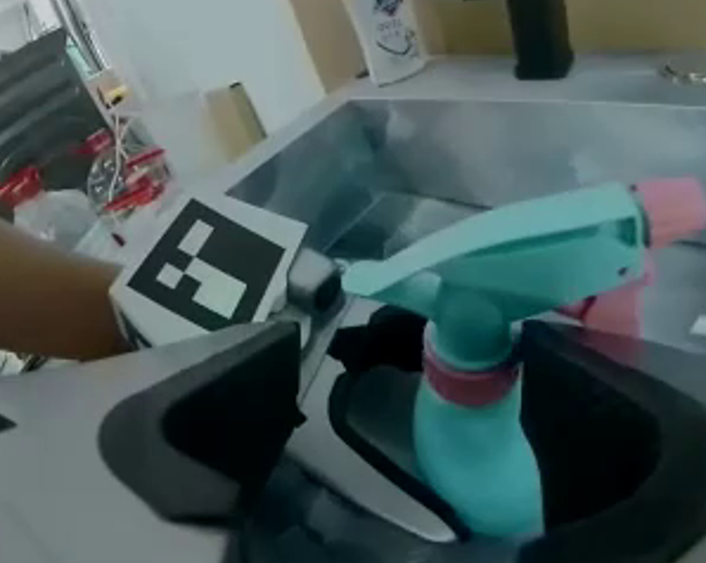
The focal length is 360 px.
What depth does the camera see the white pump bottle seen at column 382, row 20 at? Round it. I'd say 0.30 meters.
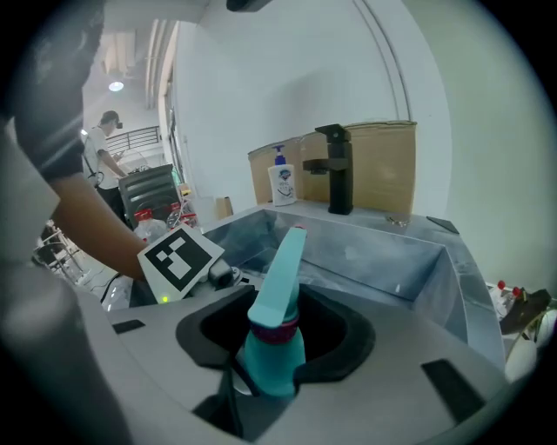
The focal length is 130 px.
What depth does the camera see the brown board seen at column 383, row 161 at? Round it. I'd say 0.24 meters.
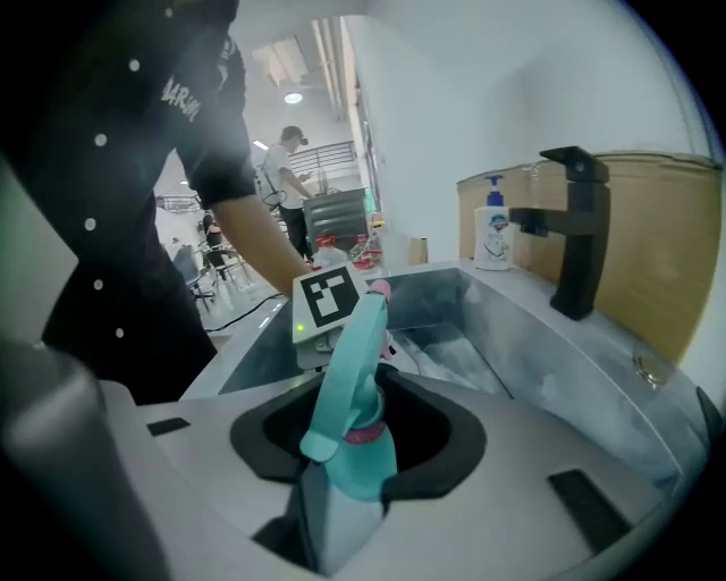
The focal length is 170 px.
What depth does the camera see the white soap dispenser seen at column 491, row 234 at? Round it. I'd say 0.26 meters.
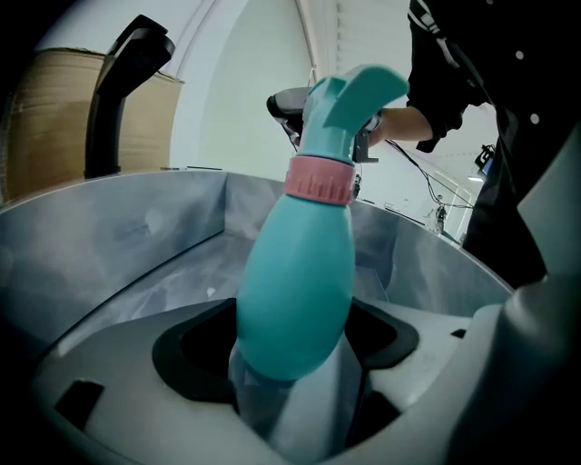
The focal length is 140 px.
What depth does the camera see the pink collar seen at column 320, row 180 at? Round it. I'd say 0.05 meters.
